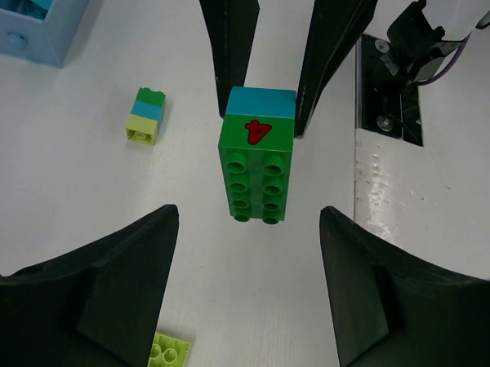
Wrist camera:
Q1. If the green brick at (x=256, y=169) slides right in the image, does the sideways gap between it and the yellow-green lego at (x=169, y=351) get smaller?
A1. no

Q2. To slide the yellow-green lego at (x=169, y=351) until it touches the green brick at (x=256, y=169), which way, left or right, must the yellow-green lego at (x=169, y=351) be pushed as seen in the image?
A2. right

Q3. Suppose a sound pulse were emitted from the camera. Which would it hit sooner, the yellow-green lego at (x=169, y=351) or the green brick at (x=256, y=169)?
A3. the green brick

